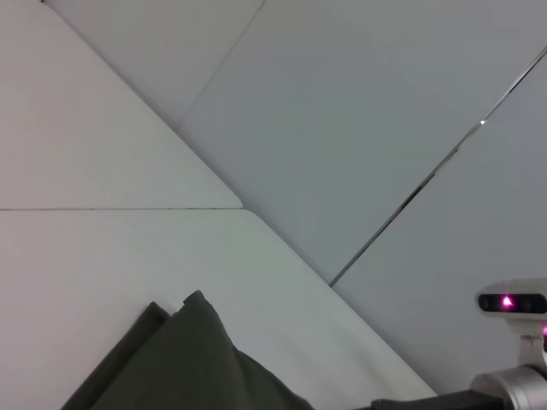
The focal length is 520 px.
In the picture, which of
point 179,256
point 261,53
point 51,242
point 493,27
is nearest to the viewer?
point 51,242

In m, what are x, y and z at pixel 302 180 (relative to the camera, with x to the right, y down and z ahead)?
(0.053, -0.042, 0.798)

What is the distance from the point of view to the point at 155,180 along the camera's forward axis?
670 mm

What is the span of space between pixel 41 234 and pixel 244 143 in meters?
0.451

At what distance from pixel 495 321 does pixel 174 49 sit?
647mm

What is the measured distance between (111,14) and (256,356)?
704 mm

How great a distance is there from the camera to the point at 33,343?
13.16 inches

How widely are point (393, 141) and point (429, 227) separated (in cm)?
13.1

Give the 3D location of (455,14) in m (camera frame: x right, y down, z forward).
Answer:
(0.249, -0.259, 0.700)

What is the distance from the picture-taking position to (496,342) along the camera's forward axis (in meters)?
0.691

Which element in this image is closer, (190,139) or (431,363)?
(431,363)

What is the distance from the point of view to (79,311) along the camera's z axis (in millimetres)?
385

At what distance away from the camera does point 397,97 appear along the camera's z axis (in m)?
0.734

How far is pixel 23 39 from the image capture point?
2.497 ft

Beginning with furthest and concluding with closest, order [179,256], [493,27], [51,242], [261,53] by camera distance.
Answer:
[261,53]
[493,27]
[179,256]
[51,242]

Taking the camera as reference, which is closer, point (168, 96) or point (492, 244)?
point (492, 244)

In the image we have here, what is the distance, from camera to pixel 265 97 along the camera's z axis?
0.819 metres

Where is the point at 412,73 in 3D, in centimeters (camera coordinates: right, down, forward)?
(20.0, -18.7, 72.5)

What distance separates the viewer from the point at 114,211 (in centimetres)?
53.9

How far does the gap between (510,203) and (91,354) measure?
550mm

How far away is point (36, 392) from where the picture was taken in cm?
30.7

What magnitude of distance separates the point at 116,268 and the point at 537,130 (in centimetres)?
53.6

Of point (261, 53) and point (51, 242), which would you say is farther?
point (261, 53)
